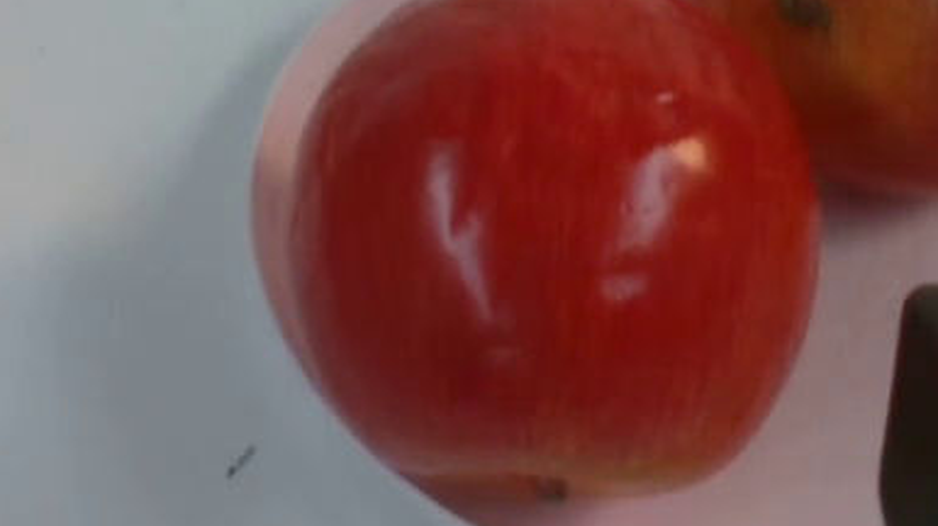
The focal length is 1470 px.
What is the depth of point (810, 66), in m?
0.247
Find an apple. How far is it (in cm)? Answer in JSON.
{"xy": [559, 217], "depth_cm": 19.1}
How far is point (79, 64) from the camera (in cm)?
32.7
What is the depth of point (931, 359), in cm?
10.2
